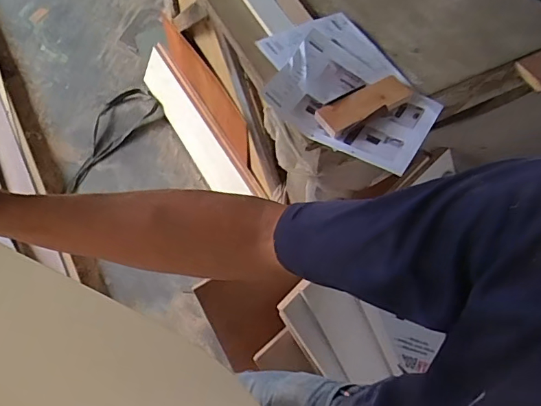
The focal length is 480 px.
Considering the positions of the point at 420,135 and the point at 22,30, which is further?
the point at 22,30

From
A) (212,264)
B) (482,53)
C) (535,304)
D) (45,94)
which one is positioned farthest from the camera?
(45,94)

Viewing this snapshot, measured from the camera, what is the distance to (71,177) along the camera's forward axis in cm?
169.0

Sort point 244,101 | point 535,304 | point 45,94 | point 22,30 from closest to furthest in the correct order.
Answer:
point 535,304 < point 244,101 < point 45,94 < point 22,30

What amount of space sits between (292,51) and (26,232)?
635 mm

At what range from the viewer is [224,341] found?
3.523 ft

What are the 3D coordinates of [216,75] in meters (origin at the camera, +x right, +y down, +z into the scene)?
(-0.164, -0.389, 1.443)

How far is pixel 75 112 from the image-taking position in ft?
6.018

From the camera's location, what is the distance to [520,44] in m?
0.927

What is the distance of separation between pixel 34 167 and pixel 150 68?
549 mm

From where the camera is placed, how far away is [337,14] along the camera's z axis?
95.2 cm

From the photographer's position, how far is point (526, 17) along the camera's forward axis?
95.5 centimetres

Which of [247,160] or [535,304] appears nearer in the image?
[535,304]

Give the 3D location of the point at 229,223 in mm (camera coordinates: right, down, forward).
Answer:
(-36, 18, 418)

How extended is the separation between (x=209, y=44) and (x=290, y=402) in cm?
106.5

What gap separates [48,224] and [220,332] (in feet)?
2.353

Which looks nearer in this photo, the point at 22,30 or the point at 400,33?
the point at 400,33

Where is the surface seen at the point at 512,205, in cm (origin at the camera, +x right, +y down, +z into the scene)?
(13.6, 0.1, 26.7)

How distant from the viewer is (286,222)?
40.0 centimetres

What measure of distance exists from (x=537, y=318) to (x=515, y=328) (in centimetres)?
1.6

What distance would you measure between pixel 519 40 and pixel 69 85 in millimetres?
1600

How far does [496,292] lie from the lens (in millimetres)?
274

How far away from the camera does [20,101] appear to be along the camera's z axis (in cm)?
180.7
